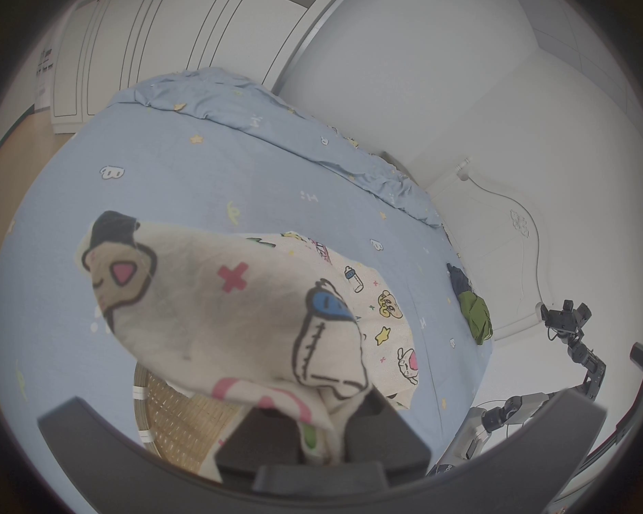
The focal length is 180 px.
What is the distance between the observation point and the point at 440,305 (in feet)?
1.857

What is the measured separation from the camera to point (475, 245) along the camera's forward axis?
43.55 inches

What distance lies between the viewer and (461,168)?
1219mm

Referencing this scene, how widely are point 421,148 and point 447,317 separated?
6.113ft

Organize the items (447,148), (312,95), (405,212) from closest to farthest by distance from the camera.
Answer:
(405,212) < (312,95) < (447,148)

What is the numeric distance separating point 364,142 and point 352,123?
23.4cm

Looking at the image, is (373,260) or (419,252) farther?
(419,252)

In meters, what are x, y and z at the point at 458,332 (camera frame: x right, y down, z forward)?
(0.554, 0.306, 0.572)

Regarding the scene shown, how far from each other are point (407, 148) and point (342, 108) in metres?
0.843

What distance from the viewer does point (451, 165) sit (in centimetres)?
132.8

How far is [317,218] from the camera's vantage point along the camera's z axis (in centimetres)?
39.7

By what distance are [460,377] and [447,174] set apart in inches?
64.30

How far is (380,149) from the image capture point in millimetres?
1604

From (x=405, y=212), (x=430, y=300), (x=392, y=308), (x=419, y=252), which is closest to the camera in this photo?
(x=392, y=308)

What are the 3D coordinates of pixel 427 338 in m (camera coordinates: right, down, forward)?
(0.291, 0.226, 0.418)

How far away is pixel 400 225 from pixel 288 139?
0.531 meters

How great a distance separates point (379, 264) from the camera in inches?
17.75

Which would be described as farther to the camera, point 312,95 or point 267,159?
point 312,95

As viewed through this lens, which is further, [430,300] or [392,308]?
[430,300]

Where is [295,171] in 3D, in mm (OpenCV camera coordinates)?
(-70, -233, 452)

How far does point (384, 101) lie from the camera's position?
117.1cm

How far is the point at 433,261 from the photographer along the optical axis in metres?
0.743

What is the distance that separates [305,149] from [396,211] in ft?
1.569
